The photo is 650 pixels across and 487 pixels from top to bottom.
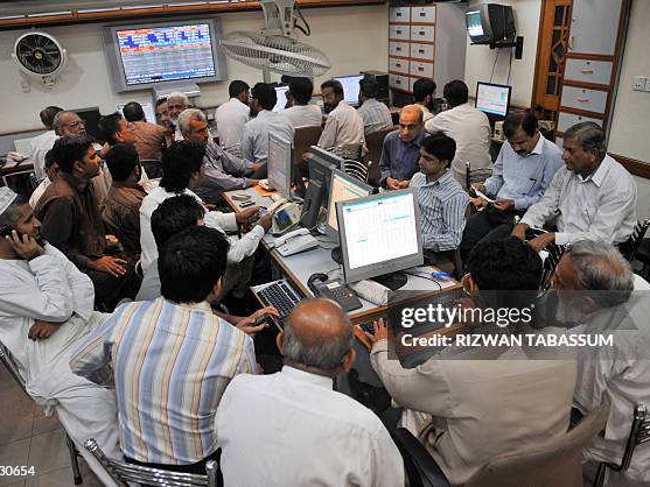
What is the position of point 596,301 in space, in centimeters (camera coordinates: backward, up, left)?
(-169, -19, -91)

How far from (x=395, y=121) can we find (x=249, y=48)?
4.46 metres

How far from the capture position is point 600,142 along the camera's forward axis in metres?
2.75

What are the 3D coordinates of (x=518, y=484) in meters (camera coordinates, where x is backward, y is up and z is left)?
(-1.29, -0.61, -0.49)

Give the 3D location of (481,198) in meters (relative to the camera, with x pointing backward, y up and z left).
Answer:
(-3.54, 0.31, -1.09)

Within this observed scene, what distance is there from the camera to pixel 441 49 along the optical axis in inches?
240

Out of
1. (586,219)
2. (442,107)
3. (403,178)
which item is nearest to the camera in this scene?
(586,219)

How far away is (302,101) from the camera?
15.8ft

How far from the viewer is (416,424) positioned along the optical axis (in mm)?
1822

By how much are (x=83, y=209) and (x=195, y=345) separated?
1894 millimetres

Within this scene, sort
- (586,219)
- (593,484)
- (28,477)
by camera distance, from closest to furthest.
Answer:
(593,484), (28,477), (586,219)

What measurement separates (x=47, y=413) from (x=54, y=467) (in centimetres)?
58

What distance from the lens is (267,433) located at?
49.2 inches

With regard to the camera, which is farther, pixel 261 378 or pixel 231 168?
pixel 231 168

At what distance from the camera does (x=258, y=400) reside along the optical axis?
1297 millimetres

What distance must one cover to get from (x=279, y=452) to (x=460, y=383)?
532mm

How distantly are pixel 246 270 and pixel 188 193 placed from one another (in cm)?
54

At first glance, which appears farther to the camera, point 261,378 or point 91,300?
point 91,300

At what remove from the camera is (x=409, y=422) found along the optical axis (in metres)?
1.85

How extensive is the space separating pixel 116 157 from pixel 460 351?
2.29 metres

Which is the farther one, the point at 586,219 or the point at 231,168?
the point at 231,168

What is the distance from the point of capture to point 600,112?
13.9ft

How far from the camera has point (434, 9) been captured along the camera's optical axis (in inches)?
234
